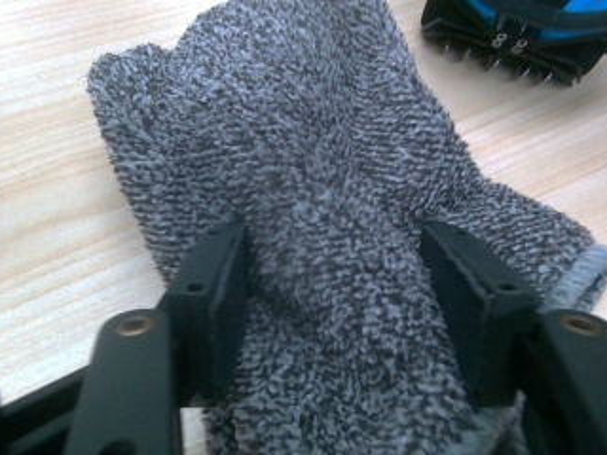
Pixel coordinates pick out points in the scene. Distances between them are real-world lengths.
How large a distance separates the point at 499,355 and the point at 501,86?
0.409ft

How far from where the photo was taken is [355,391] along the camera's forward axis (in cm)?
7.5

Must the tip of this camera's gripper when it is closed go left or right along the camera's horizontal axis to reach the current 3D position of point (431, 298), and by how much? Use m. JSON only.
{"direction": "right", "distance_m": 0.018}

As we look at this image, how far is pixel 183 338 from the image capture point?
0.067m

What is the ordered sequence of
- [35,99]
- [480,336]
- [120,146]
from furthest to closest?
[35,99]
[120,146]
[480,336]

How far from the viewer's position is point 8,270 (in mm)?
117

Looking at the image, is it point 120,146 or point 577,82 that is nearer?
point 120,146

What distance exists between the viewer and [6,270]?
0.117 m

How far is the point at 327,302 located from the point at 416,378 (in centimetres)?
2.1

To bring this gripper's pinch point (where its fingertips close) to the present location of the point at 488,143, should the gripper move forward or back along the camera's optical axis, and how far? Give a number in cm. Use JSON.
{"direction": "forward", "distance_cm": 3.1}

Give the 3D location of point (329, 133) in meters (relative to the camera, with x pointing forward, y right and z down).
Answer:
(0.094, 0.006, -0.021)

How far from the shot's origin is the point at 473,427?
7.3 cm

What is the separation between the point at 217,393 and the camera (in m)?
0.069

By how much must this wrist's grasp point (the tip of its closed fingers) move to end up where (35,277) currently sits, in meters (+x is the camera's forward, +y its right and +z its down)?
(0.002, -0.084, 0.007)

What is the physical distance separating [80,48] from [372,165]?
134 mm

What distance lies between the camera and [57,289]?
0.115 metres

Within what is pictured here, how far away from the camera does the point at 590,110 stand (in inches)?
6.07

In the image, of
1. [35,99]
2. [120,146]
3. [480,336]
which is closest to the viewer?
[480,336]

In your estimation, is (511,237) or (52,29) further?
(52,29)

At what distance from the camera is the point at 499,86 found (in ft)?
0.519

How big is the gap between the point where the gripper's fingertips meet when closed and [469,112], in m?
0.082

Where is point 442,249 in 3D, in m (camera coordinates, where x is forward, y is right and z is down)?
(0.082, 0.028, 0.004)

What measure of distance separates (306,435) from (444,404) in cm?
2.5

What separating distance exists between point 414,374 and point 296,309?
0.080ft

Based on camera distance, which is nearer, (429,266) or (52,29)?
(429,266)

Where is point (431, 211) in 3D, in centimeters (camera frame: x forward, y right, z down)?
(9.8, 3.0, -0.4)
